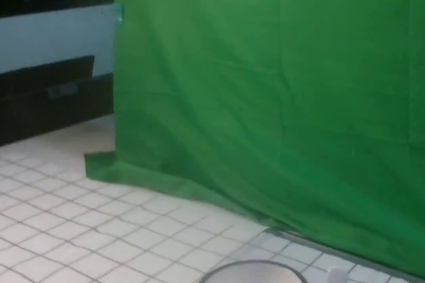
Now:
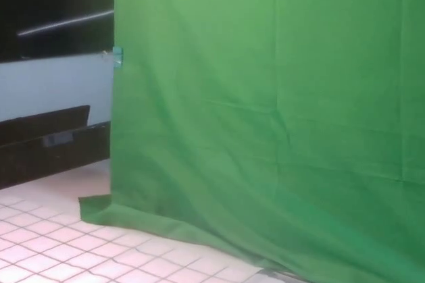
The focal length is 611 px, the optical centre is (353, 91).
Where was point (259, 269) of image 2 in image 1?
[264, 228]
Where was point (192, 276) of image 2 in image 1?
[198, 235]
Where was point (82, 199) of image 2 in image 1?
[87, 155]
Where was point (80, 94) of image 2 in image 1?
[81, 45]
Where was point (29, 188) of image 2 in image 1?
[35, 143]
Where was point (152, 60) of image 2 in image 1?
[153, 17]
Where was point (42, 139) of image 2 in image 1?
[47, 91]
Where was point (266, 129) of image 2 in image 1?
[271, 89]
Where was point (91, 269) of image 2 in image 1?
[97, 228]
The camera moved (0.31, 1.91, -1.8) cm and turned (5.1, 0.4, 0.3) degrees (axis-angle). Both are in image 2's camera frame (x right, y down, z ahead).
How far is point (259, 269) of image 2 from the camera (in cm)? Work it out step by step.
Same point in image 1: (264, 228)
Lens distortion: small
Corrected for the turn = (264, 228) rotated by (-5.1, -0.4, -0.3) degrees = (258, 287)
Shift in y = 287 − 269 = 18 px
Pixels from centre = 287 − 91 = 196 px
Depth = (focal length × move down − pixels from centre × move ahead) / shift = (611 × 1.91 − 196 × (-1.8)) / 18 = (1167.01 − (-352.8)) / 18 = 1519.81 / 18 = 84.4 cm
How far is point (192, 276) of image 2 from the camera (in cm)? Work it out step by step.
Same point in image 1: (198, 235)
Lens distortion: small
Corrected for the turn = (198, 235) rotated by (-5.1, -0.4, -0.3) degrees = (190, 295)
Shift in y = 295 − 276 = 19 px
Pixels from centre = 295 − 91 = 204 px
Depth = (focal length × move down − pixels from centre × move ahead) / shift = (611 × 1.91 − 204 × (-1.8)) / 19 = (1167.01 − (-367.2)) / 19 = 1534.21 / 19 = 80.7 cm
